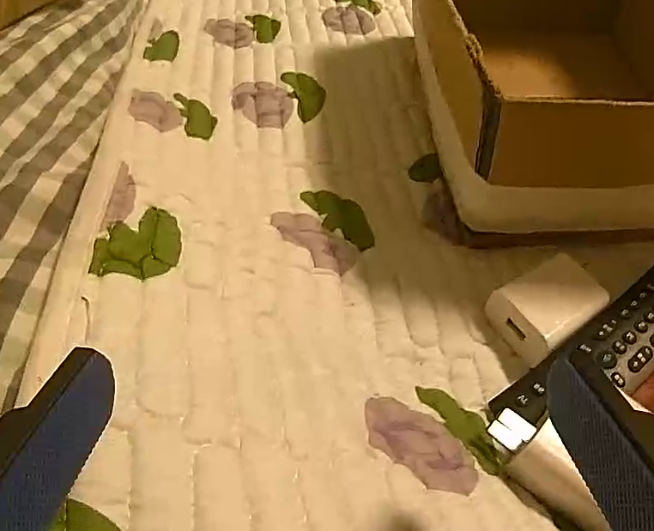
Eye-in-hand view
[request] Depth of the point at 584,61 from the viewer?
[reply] I'd estimate 36.1 centimetres.
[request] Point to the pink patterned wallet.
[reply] I can't find the pink patterned wallet in this picture.
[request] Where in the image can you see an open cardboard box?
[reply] 598,122
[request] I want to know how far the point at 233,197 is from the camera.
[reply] Its depth is about 24.4 centimetres.
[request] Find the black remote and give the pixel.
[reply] 632,328
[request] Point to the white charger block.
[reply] 546,301
